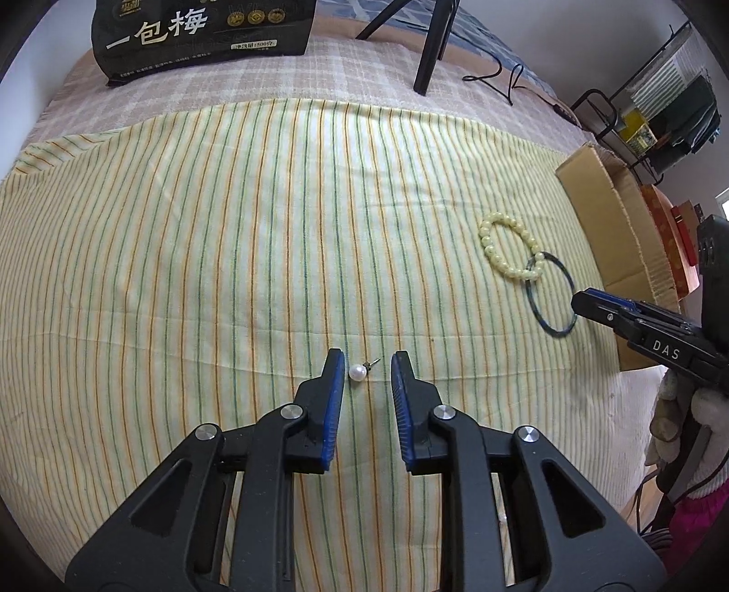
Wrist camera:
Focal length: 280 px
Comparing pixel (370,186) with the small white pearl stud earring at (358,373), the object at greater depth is pixel (370,186).
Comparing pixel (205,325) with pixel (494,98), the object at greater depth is pixel (494,98).
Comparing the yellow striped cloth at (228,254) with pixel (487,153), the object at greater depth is pixel (487,153).
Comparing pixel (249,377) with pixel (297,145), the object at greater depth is pixel (297,145).
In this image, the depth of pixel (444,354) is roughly 15.0 cm.
